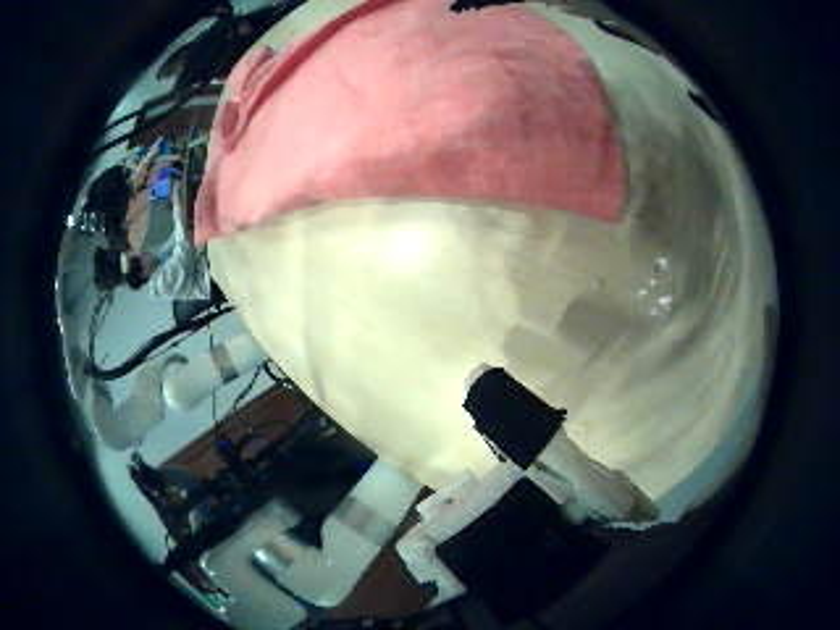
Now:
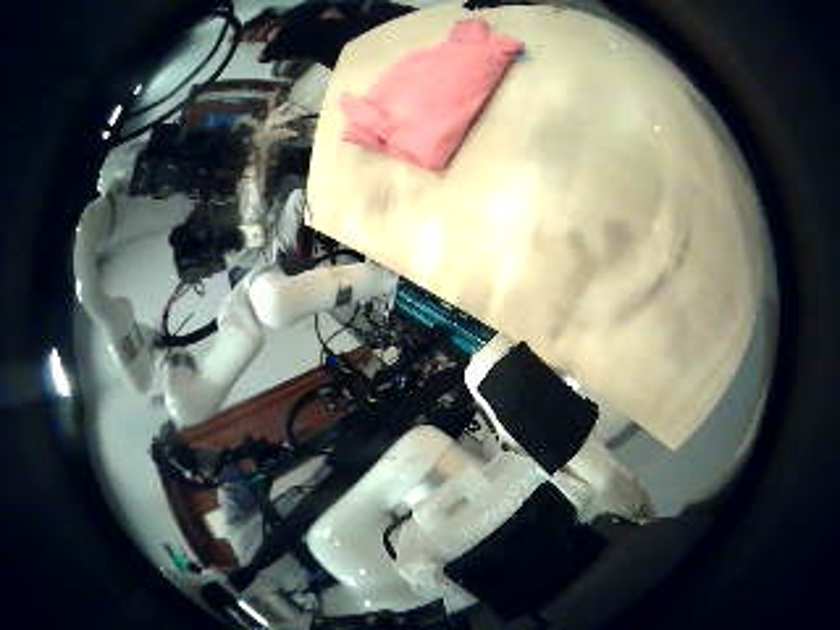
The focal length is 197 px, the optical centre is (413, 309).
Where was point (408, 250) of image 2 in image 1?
[264, 335]
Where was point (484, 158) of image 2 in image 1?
[278, 253]
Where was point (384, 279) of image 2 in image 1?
[265, 348]
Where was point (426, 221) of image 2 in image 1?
[264, 313]
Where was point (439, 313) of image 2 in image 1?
hidden
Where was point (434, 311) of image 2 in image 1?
hidden
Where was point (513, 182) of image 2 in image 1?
[303, 292]
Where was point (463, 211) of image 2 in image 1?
[280, 313]
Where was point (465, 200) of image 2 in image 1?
[279, 302]
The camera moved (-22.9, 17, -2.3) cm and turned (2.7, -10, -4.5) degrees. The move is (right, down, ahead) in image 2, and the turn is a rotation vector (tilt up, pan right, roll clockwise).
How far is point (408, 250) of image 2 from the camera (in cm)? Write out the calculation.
Same point in image 1: (264, 335)
Lens distortion: too large to triangulate
Depth ≈ 40.4 cm
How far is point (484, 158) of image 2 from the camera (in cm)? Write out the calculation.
Same point in image 1: (278, 253)
Lens distortion: too large to triangulate
Depth ≈ 25.3 cm
